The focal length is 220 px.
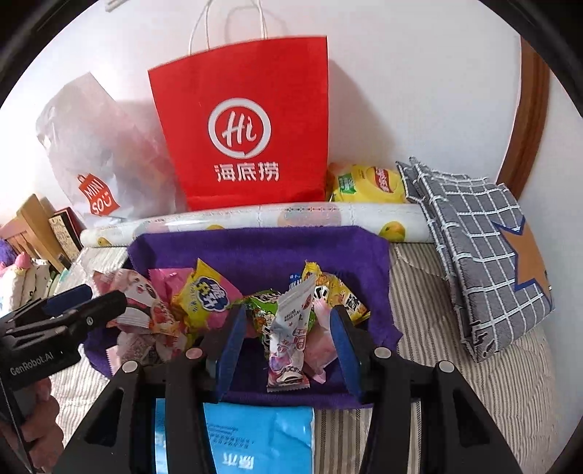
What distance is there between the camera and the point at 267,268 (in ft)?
0.920

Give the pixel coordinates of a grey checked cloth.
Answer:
[481, 255]

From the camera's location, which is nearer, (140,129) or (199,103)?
(199,103)

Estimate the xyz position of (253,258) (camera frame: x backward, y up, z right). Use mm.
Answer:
(-292, -6, -45)

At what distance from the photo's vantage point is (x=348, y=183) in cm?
33.8

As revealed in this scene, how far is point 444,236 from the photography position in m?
0.235

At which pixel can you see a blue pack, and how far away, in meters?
[255, 438], 0.109 meters

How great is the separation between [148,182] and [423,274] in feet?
1.457

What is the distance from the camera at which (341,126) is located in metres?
0.337

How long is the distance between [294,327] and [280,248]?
0.528 ft

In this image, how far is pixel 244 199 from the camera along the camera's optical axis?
332 mm

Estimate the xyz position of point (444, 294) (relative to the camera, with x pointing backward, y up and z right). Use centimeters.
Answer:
(-24.3, -5.4, 20.8)

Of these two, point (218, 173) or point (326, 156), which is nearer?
point (326, 156)

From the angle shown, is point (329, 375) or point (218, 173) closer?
point (329, 375)

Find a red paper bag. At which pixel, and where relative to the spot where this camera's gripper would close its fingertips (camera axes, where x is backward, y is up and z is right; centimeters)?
(248, 128), offset (-11.8, 19.4, -5.1)

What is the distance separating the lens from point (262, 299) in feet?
0.645

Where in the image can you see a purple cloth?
(255, 248)

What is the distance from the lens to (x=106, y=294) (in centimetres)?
12.3

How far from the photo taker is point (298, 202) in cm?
32.5

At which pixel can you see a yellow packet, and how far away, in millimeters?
(208, 295), 196 millimeters

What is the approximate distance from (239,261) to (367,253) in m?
0.163

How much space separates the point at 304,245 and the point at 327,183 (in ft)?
0.407

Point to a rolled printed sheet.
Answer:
(292, 219)
